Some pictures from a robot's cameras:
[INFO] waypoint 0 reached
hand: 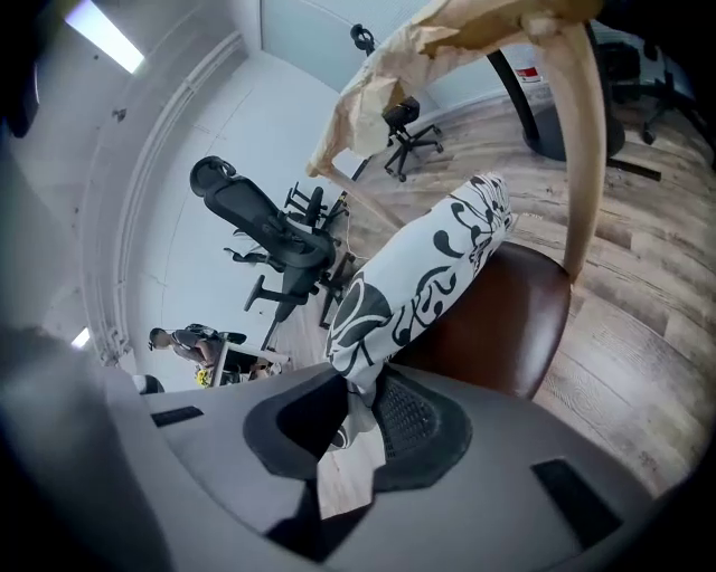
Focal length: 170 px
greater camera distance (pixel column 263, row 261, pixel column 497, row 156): pixel column 263, row 261
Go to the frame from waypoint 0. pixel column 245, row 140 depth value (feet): 6
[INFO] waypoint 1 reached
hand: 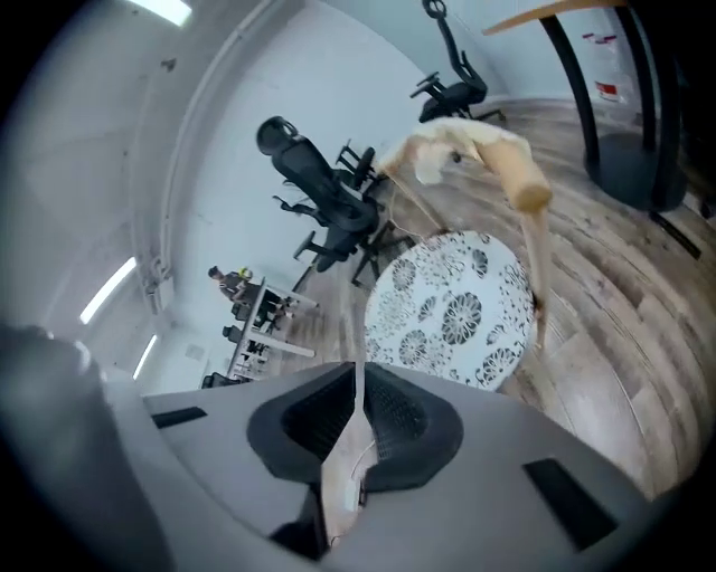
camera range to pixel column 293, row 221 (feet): 9
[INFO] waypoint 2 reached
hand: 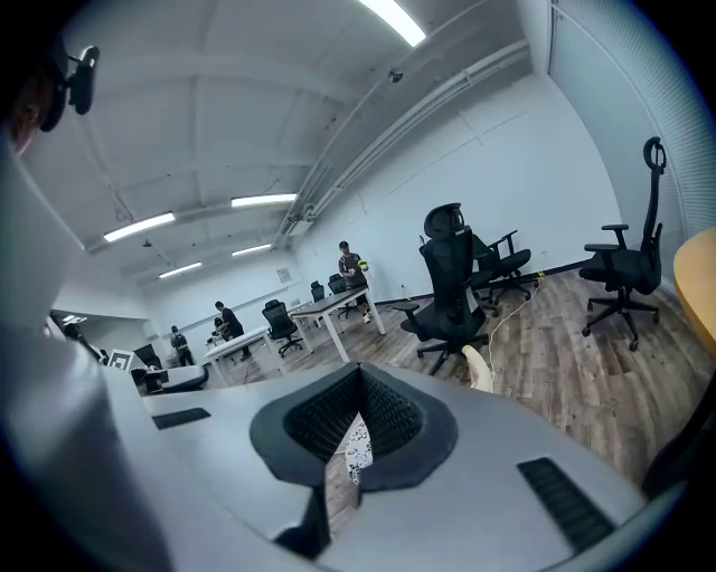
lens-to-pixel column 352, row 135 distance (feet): 9
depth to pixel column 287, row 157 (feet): 10
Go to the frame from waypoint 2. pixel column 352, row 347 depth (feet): 8
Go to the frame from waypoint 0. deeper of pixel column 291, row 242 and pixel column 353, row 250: pixel column 353, row 250
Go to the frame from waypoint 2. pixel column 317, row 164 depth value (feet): 9
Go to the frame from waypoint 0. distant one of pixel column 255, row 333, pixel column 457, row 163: pixel column 255, row 333
